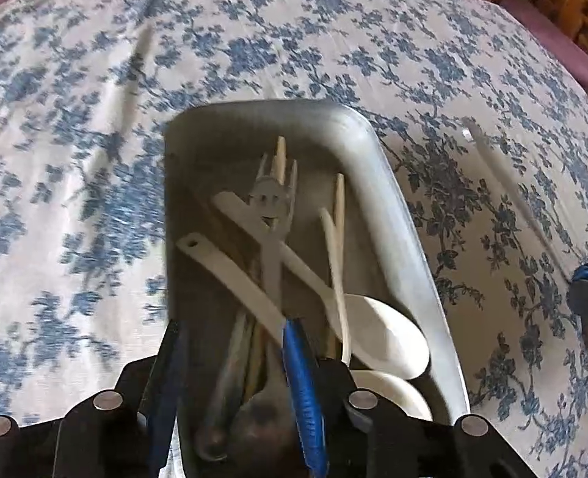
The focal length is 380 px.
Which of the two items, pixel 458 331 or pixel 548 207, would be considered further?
pixel 548 207

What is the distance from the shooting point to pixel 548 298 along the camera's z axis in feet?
0.791

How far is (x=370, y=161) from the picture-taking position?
8.57 inches

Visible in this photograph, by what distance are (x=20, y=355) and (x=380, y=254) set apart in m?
0.221

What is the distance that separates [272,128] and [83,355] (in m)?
0.174

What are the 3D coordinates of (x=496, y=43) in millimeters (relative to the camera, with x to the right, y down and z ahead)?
(325, -294, 464)

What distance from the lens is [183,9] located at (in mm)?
368

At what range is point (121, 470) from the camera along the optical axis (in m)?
0.061

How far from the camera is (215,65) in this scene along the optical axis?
1.019 ft

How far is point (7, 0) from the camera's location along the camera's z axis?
1.950ft

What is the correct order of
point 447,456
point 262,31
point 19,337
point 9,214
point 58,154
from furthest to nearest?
1. point 262,31
2. point 58,154
3. point 9,214
4. point 19,337
5. point 447,456

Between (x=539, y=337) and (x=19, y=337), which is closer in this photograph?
(x=19, y=337)

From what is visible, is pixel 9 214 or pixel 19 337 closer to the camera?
pixel 19 337

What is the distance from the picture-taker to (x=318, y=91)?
1.015 feet

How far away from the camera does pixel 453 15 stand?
1.594 ft

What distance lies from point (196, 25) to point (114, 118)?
167 millimetres

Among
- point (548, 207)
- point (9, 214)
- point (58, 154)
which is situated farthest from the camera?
point (548, 207)

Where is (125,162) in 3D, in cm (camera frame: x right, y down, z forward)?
(-11.7, -5.4, 24.0)

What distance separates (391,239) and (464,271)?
3.00 inches

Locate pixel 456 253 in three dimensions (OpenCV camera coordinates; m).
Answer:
(0.114, 0.010, 0.246)

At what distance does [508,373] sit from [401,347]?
0.100 meters

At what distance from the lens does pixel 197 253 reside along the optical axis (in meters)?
0.193

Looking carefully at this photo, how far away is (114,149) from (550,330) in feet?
1.147
